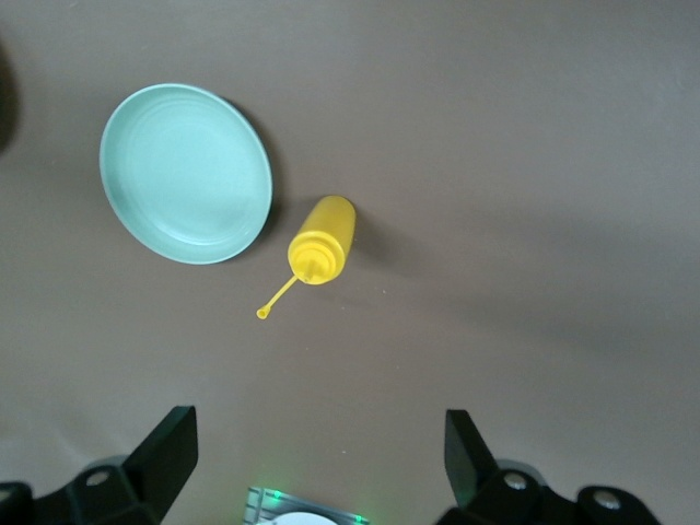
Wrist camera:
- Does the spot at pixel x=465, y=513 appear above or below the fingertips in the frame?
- below
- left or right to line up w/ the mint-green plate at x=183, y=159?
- left
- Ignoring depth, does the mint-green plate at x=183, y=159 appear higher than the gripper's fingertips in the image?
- yes
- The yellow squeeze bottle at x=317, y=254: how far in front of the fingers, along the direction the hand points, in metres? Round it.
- ~0.18 metres
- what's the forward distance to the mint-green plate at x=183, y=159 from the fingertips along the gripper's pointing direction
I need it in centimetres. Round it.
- ~34 centimetres
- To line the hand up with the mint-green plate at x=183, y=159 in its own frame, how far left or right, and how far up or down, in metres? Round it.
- left: 0.18 metres, then up: 0.14 metres
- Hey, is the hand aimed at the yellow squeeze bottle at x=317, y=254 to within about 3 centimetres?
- no
